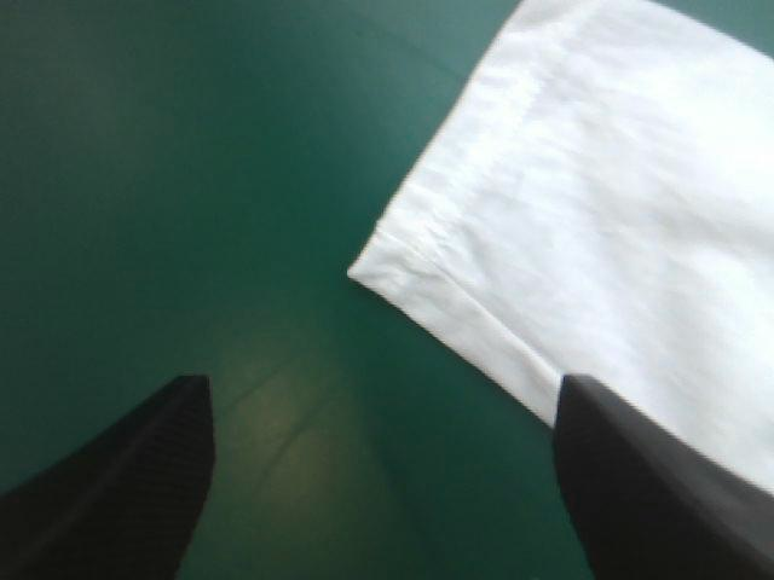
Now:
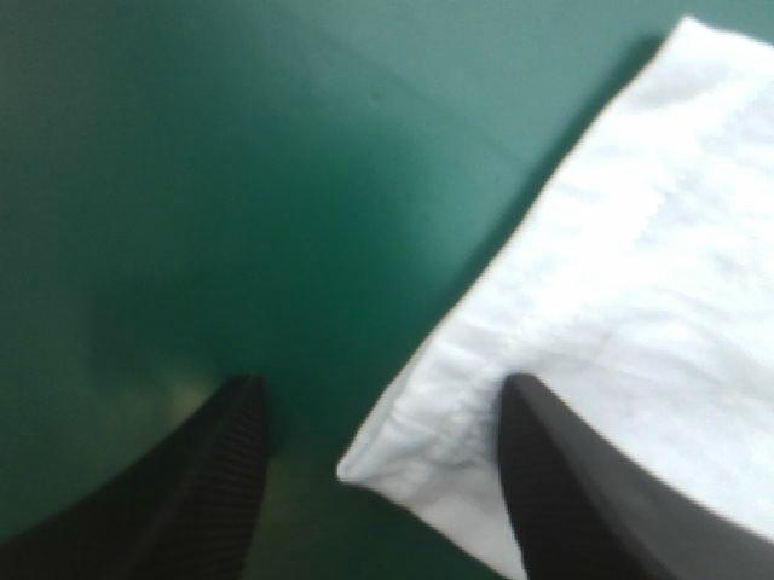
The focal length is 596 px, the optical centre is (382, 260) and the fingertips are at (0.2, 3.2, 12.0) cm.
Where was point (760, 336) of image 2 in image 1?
[616, 173]
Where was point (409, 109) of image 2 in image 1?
[382, 38]
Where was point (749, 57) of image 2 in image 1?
out of view
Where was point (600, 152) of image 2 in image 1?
[501, 57]
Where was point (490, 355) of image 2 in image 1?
[442, 192]
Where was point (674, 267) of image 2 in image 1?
[557, 129]
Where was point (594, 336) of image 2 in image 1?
[511, 177]
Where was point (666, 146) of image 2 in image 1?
[544, 49]
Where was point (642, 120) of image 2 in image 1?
[527, 34]
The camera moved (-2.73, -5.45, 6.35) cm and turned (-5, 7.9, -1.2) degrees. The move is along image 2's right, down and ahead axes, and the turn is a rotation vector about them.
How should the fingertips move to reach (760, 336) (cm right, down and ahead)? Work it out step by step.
In image 1: (616, 173)
Lens distortion: small
Corrected for the turn = (616, 173) rotated by (5, -7.9, 1.2) degrees = (531, 128)
Disparity in x = 531 - 760 = -229 px
Pixels from centre = 531 - 382 = 149 px
Depth = (focal length × move right - pixels from centre × move ahead) / disparity = (596 × (-2.73) - 149 × 6.35) / (-229) = (-1627.08 - 946.15) / (-229) = -2573.23 / (-229) = 11.2 cm
Right of the camera = (x - centre x) × depth / focal length = (760 - 382) × 11.2 / 596 = 7.1 cm
Down from the camera = (y - centre y) × depth / focal length = (336 - 260) × 11.2 / 596 = 1.4 cm
Offset = (right, down, depth) - fingertips = (7.1, 1.4, 11.2) - (0.2, 3.2, 12.0) = (6.9, -1.8, -0.8) cm
Would closing now pinch that exact spot? no
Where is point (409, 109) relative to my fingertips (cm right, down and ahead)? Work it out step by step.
In image 1: (382, 38)
Lens distortion: small
Corrected for the turn = (382, 38) rotated by (5, -7.9, 1.2) degrees = (303, -27)
Disparity in y = -27 - 109 = -136 px
Pixels from centre = -27 - 260 = -287 px
Depth = (focal length × move down - pixels from centre × move ahead) / disparity = (596 × (-5.45) - (-287) × 6.35) / (-136) = (-3248.2 - (-1822.45)) / (-136) = -1425.75 / (-136) = 10.5 cm
Right of the camera = (x - centre x) × depth / focal length = (409 - 382) × 10.5 / 596 = 0.5 cm
Down from the camera = (y - centre y) × depth / focal length = (109 - 260) × 10.5 / 596 = -2.7 cm
Offset = (right, down, depth) - fingertips = (0.5, -2.7, 10.5) - (0.2, 3.2, 12.0) = (0.3, -5.9, -1.5) cm
Would closing now pinch that exact spot? no
